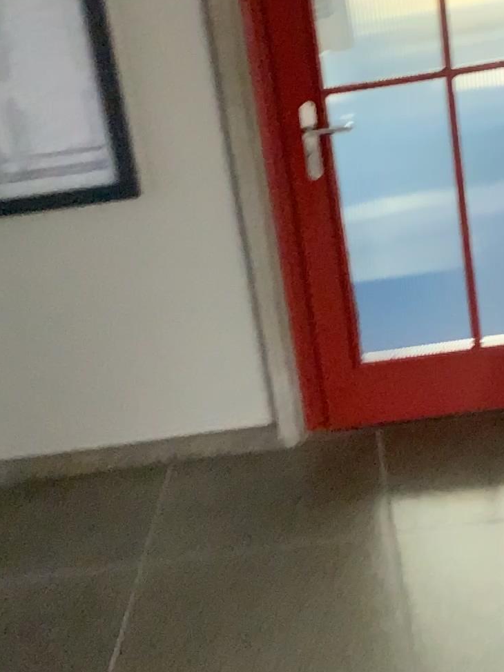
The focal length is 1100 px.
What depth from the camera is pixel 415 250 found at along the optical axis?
134 inches

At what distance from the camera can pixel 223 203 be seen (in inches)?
132

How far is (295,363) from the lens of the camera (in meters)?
3.53

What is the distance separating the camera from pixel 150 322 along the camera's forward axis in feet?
11.4

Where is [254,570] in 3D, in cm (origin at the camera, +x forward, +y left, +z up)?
(286, -1, -60)

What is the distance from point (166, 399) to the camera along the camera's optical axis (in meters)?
3.56

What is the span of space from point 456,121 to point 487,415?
95 centimetres

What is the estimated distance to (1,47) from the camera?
3.25 m

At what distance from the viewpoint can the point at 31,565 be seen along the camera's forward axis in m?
3.07

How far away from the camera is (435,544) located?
2830 mm

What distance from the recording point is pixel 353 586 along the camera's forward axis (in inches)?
107

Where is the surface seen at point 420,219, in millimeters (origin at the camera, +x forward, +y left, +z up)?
(3374, -519, 361)

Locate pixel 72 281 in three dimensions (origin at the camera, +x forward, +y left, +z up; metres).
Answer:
(3.46, 0.56, 0.17)
